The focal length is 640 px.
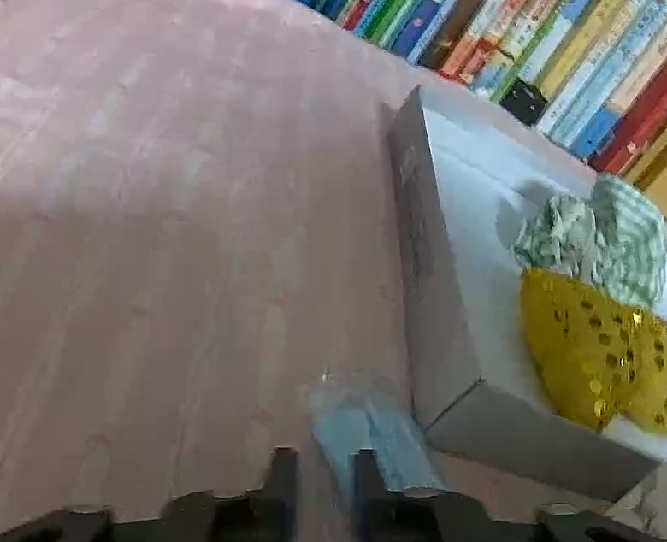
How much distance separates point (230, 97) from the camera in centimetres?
30.9

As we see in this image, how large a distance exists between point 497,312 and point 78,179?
18.8 cm

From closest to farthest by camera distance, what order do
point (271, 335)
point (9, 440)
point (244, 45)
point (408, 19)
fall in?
1. point (9, 440)
2. point (271, 335)
3. point (244, 45)
4. point (408, 19)

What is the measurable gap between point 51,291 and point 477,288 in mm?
191

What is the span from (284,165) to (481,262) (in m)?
0.108

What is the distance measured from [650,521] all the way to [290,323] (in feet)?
0.437

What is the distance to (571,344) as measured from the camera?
0.252 metres

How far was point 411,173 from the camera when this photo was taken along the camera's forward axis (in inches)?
12.04

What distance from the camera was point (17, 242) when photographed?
183 mm

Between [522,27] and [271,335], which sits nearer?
[271,335]

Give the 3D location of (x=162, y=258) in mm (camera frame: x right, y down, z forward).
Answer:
(-58, -5, 210)

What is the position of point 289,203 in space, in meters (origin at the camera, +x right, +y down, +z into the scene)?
(-0.019, -0.029, 0.268)

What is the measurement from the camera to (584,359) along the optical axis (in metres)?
0.246

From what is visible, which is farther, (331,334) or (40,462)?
(331,334)

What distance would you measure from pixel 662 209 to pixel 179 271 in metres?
0.524

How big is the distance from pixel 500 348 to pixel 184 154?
0.157 m

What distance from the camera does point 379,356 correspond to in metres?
0.229

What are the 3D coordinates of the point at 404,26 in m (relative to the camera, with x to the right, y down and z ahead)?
(0.059, -0.207, 0.508)

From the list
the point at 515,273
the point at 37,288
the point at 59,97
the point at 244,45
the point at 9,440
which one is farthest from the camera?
the point at 244,45

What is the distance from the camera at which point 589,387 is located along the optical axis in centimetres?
23.9

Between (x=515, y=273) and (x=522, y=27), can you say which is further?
(x=522, y=27)

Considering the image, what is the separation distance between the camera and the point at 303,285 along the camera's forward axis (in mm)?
236

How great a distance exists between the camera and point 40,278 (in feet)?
0.587
